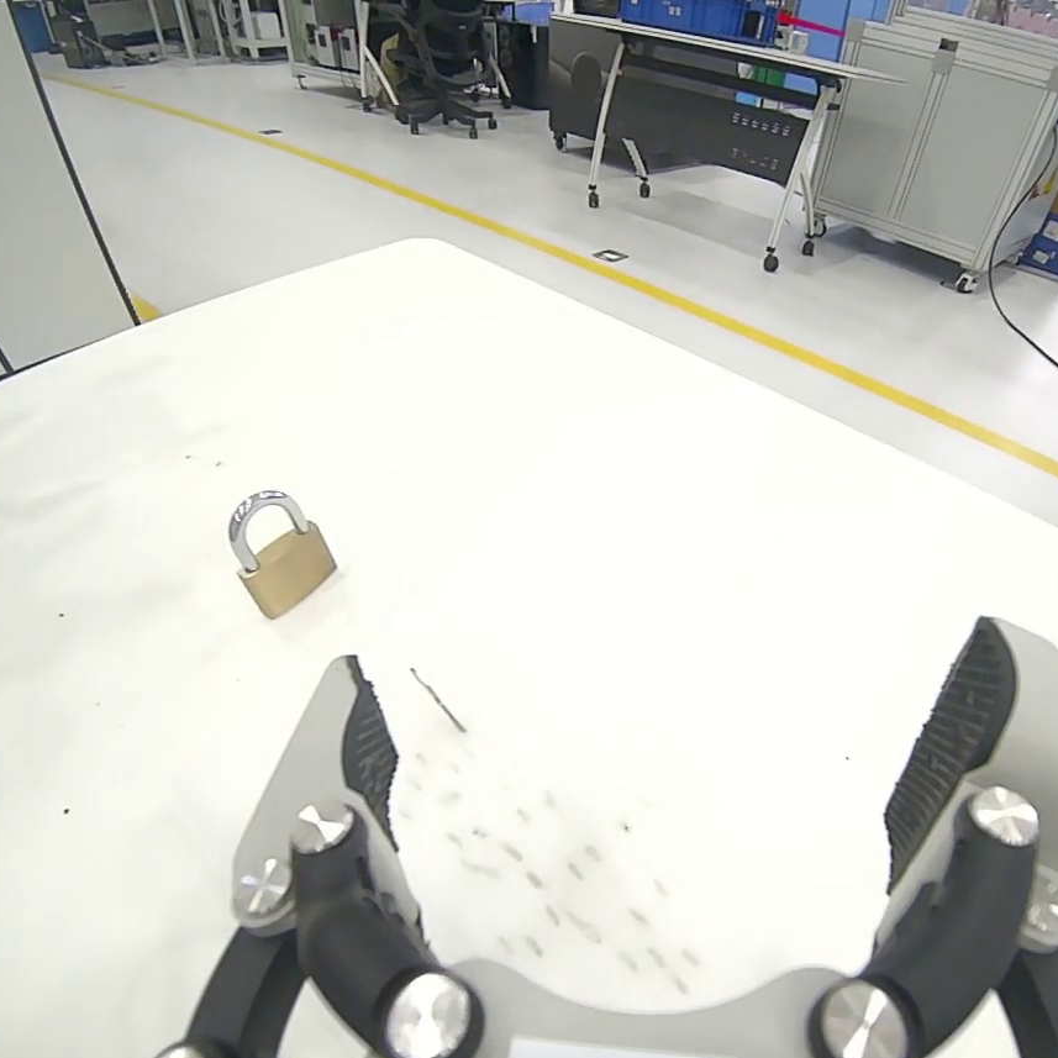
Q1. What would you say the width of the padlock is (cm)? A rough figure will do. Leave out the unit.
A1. 4

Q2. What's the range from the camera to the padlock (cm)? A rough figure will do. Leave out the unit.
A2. 30

